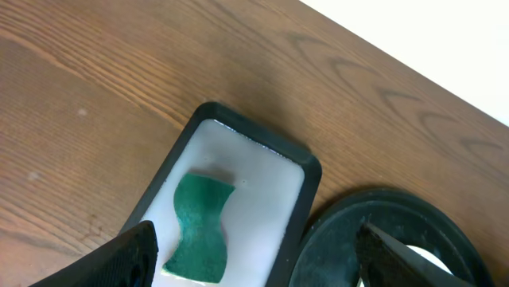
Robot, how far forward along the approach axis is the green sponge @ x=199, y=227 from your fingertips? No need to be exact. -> About 0.15m.
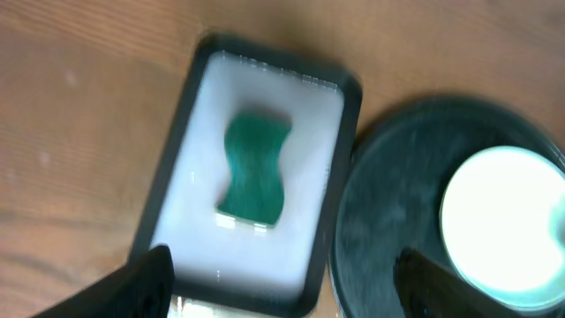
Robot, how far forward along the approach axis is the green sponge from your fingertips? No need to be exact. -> About 0.20m.
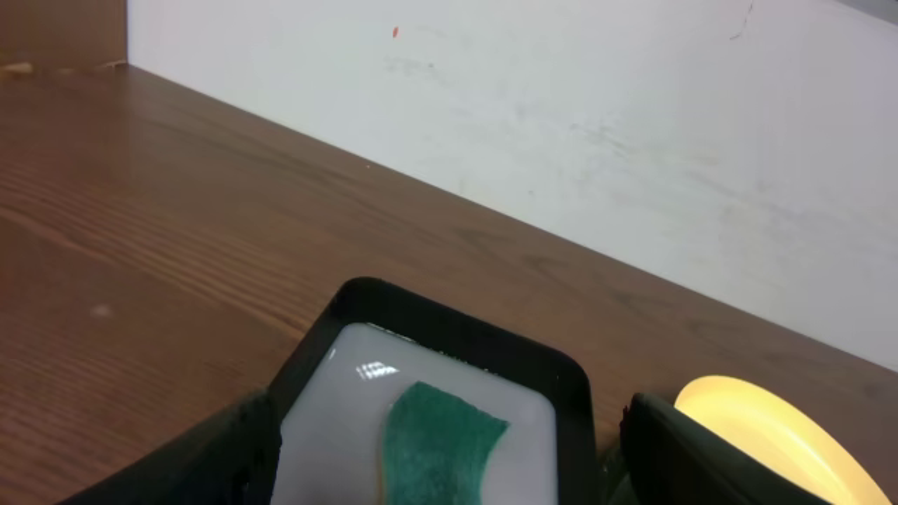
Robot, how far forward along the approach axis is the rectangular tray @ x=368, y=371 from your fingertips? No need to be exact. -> About 0.17m.
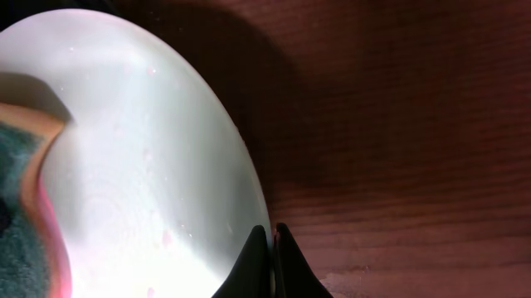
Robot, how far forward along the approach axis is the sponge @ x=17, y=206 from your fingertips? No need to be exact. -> About 0.03m.
